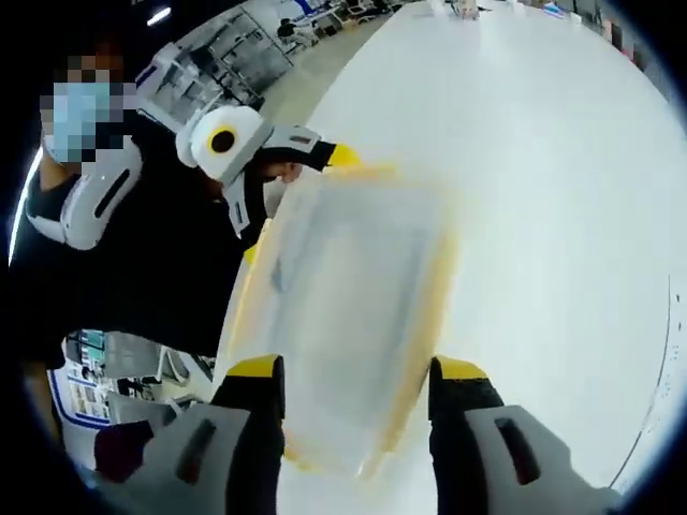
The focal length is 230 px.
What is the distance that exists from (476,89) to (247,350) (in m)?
0.501

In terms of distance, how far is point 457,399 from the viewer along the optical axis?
0.071 metres

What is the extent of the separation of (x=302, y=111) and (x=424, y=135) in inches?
101.08

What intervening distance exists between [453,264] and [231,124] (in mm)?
250

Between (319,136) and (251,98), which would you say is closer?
(319,136)

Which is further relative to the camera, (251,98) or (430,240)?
(251,98)

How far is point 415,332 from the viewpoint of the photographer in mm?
181

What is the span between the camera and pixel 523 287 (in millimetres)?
151

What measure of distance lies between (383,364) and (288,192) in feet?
0.867

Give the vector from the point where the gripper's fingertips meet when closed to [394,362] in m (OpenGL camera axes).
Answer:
(0.022, -0.031, -0.052)

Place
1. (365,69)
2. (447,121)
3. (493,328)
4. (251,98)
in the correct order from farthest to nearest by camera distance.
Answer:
1. (251,98)
2. (365,69)
3. (447,121)
4. (493,328)

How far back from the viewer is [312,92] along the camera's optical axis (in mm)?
2248

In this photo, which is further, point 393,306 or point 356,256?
point 356,256

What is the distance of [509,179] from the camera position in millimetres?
182

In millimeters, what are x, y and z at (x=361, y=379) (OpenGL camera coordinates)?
(5, -106, -186)

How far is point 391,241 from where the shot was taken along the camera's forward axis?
0.716 ft

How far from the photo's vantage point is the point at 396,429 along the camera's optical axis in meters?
0.156

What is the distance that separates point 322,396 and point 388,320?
102 millimetres

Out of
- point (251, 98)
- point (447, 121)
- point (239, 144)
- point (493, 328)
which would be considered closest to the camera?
point (493, 328)

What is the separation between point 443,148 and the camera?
22.7 centimetres

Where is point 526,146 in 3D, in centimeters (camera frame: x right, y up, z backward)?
(19.8, 13.4, -18.0)

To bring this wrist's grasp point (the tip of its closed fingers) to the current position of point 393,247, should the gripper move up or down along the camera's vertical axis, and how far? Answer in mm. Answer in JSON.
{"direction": "up", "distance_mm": 69}

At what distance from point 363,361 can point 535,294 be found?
0.535 ft

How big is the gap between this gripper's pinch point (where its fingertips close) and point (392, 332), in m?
0.065

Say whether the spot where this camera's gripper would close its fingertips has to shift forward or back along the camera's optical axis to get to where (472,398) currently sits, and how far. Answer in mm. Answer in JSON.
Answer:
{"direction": "back", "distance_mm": 60}

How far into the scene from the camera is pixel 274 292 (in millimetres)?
262

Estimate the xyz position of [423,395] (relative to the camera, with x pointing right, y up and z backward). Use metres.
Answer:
(0.057, -0.112, -0.159)
